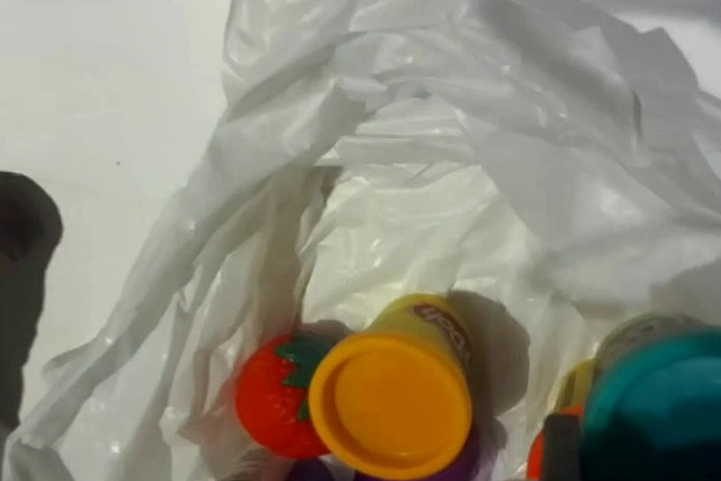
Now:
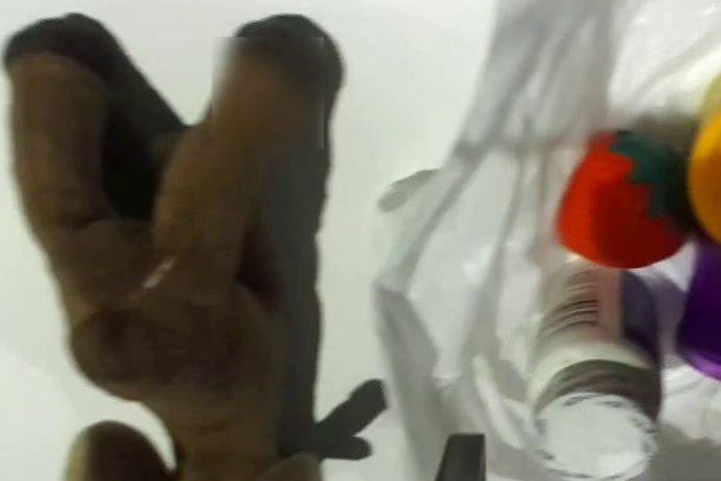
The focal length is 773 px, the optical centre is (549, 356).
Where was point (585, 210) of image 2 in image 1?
[244, 400]
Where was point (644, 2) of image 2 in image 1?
[333, 227]
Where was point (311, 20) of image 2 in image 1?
[34, 182]
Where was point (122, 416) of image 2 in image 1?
out of view
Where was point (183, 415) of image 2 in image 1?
out of view
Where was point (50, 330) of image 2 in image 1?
out of view
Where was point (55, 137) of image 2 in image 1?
out of view
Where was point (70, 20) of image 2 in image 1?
out of view
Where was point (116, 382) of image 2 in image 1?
out of view
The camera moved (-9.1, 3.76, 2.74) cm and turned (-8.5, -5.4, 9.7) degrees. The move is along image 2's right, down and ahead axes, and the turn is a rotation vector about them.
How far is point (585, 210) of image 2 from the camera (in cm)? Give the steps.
Match in image 1: (244, 400)
Lens distortion: small
With the camera's turn undone = (244, 400) rotated by (8.5, 5.4, -9.7) degrees = (327, 329)
Parallax in x = 327 - 585 = -258 px
Pixels from centre = 327 - 549 = -222 px
Depth = (focal length × move right - pixels from centre × move ahead) / parallax = (773 × (-9.1) - (-222) × 2.74) / (-258) = (-7034.3 - (-608.28)) / (-258) = -6426.02 / (-258) = 24.9 cm
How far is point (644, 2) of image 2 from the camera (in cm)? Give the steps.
Match in image 1: (333, 227)
Lens distortion: small
With the camera's turn undone = (333, 227) rotated by (8.5, 5.4, -9.7) degrees = (375, 143)
Parallax in x = 375 - 644 = -269 px
Pixels from centre = 375 - 549 = -174 px
Depth = (focal length × move right - pixels from centre × move ahead) / parallax = (773 × (-9.1) - (-174) × 2.74) / (-269) = (-7034.3 - (-476.76)) / (-269) = -6557.54 / (-269) = 24.4 cm
